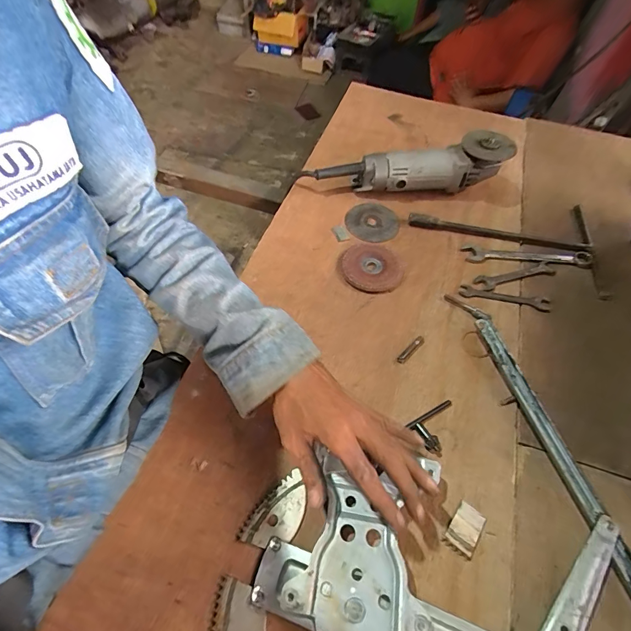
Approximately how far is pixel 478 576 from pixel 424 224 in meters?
0.462

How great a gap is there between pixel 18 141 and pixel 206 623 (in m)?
0.381

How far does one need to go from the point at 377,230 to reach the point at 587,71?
104.3 centimetres

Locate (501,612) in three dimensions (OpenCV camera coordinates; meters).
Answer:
(0.166, 0.265, 0.327)

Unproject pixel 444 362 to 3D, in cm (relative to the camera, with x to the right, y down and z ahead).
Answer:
(16.3, 5.9, 46.1)

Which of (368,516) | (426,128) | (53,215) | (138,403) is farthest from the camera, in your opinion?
(426,128)

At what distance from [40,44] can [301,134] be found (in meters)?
2.456

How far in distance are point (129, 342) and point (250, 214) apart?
174.6 centimetres

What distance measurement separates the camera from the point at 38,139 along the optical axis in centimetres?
20.3

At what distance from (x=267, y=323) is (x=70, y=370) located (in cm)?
16.7

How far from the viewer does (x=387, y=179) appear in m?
0.592

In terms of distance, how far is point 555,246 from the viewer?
577 millimetres

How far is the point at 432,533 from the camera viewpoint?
359 mm

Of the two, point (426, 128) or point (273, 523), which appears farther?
point (426, 128)

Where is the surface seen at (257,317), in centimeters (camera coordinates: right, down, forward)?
(-5.8, 0.2, 36.6)

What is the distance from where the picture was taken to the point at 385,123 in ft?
2.440

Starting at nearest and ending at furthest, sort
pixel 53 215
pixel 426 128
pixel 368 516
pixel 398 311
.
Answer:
pixel 53 215 < pixel 368 516 < pixel 398 311 < pixel 426 128

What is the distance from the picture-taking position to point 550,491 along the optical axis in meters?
0.381

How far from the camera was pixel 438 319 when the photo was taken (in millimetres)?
496

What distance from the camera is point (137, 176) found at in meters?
0.335

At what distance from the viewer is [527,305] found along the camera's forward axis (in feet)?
1.687

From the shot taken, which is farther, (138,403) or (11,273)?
(138,403)

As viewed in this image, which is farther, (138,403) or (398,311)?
(398,311)
